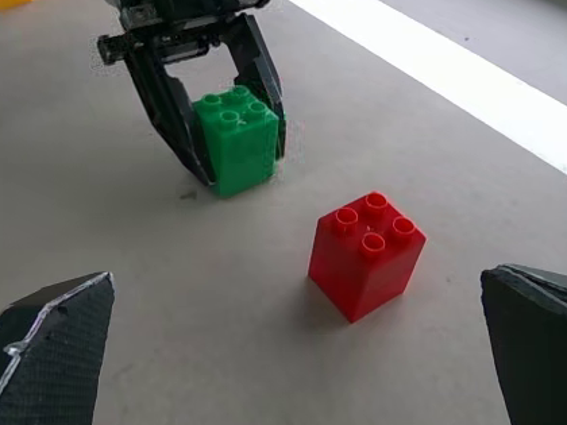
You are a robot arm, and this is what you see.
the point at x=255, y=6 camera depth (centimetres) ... 25.6
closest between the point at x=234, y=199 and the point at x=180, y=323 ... point at x=180, y=323
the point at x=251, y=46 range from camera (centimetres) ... 25.4
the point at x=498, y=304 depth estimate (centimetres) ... 9.3
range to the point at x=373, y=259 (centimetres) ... 18.9
